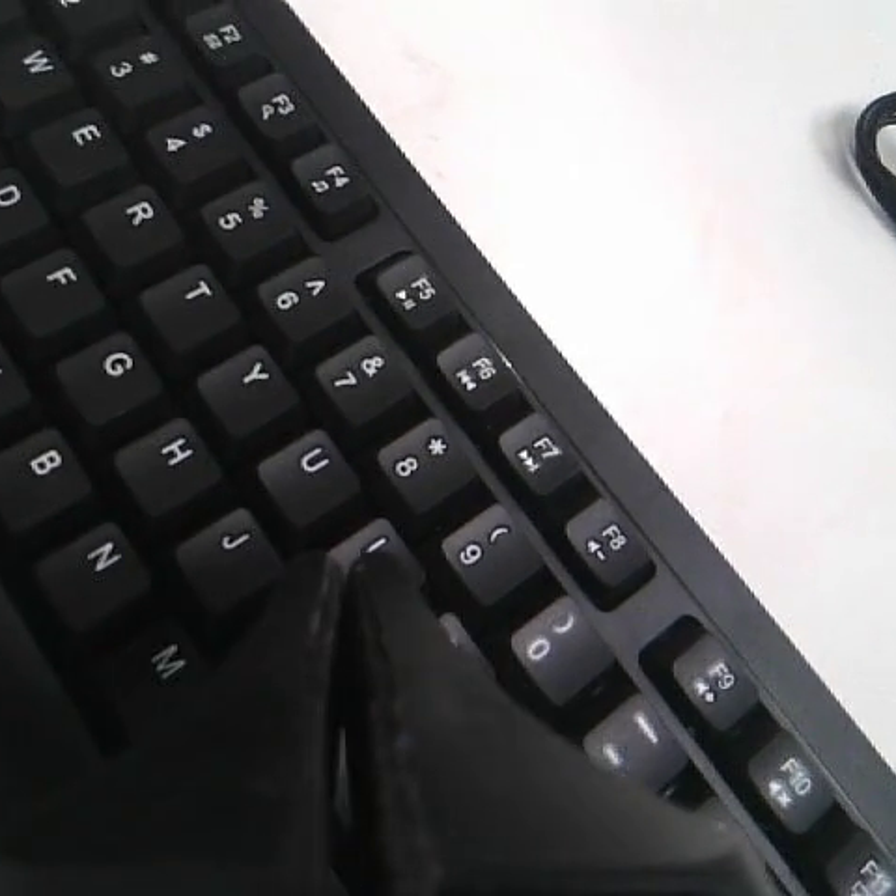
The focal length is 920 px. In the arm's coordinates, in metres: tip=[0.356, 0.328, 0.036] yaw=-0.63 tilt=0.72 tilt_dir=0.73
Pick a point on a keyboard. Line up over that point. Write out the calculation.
Keyboard: at (112, 325)
Where the gripper would land: (302, 679)
Error right in the image ≈ -0.034 m
Error up in the image ≈ 0.059 m
Image right, in the arm's axes = (cos(yaw), sin(yaw)) = (cos(-0.63), sin(-0.63)) = (0.808, -0.589)
Image up, in the arm's axes = (-sin(yaw), cos(yaw)) = (0.589, 0.808)
Move = error right · image right + error up · image up = -0.034 · (0.808, -0.589) + 0.059 · (0.589, 0.808) = (0.007, 0.068) m
Target = tip + move = (0.356, 0.328) + (0.007, 0.068) = (0.363, 0.396) m
Distance to move = √(0.007² + 0.068²) = 0.068 m
Lined up already (within 0.02 m)? 0.068 ≥ 0.02, so no
